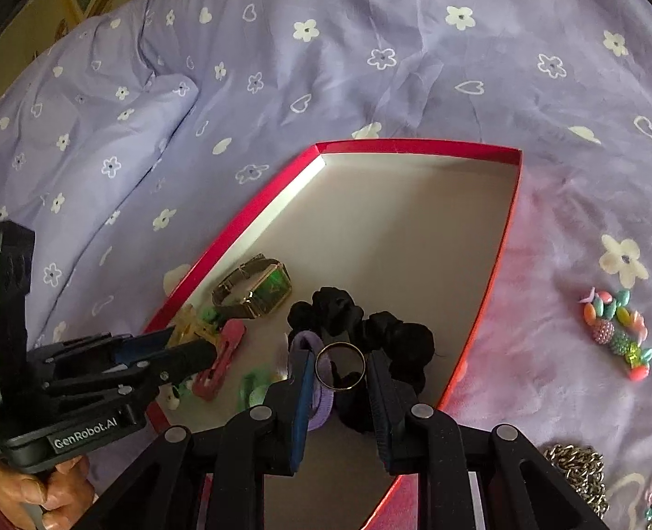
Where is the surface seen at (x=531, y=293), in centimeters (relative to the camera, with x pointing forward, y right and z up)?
(12.8, 11.4, -1.4)

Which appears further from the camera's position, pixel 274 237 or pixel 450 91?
pixel 450 91

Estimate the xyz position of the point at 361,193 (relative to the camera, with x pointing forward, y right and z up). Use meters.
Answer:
(0.240, 0.031, 0.062)

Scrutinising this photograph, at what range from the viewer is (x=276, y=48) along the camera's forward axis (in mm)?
382

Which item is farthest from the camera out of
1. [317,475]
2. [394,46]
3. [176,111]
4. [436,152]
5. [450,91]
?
[176,111]

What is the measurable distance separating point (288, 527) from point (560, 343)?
162 millimetres

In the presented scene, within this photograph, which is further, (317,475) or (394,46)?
(394,46)

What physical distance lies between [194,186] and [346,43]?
1.032 feet

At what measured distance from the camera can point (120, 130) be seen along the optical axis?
1.457 feet

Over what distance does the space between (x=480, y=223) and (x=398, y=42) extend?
33.0 cm

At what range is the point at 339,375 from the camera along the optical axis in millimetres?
121

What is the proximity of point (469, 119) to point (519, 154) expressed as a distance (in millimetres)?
100

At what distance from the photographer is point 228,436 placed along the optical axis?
6.3 centimetres

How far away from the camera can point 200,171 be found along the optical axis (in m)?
0.39

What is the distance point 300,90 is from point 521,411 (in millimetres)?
467

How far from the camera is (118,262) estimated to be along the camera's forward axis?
0.33 m

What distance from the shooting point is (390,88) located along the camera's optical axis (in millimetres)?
321

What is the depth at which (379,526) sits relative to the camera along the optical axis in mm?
81

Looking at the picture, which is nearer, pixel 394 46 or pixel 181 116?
pixel 394 46

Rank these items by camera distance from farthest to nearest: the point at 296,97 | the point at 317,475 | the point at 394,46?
the point at 296,97 → the point at 394,46 → the point at 317,475

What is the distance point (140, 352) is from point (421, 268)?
189 millimetres

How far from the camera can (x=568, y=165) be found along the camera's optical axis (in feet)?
0.52

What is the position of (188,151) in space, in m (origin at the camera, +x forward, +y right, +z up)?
(0.471, -0.264, 0.220)
